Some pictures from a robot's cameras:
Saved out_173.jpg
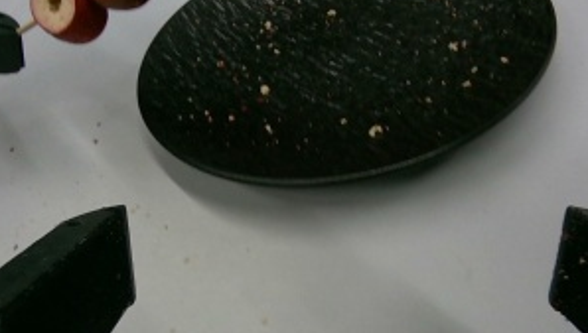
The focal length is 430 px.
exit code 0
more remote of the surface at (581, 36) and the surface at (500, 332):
the surface at (581, 36)
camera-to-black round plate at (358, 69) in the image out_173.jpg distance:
21 cm
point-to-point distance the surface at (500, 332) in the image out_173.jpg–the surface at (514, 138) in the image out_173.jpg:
8 cm
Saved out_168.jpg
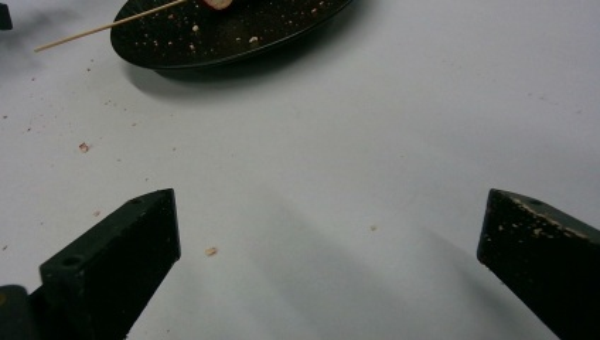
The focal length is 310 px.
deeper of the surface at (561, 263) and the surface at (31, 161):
the surface at (31, 161)
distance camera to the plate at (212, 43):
21 cm
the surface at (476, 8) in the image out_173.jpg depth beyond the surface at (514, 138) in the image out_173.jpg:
3 cm
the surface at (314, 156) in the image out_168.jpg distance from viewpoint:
15 cm
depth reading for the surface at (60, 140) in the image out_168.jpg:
20 cm
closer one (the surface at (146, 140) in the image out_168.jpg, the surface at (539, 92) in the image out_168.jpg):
the surface at (539, 92) in the image out_168.jpg
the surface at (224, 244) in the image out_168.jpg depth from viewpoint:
13 cm
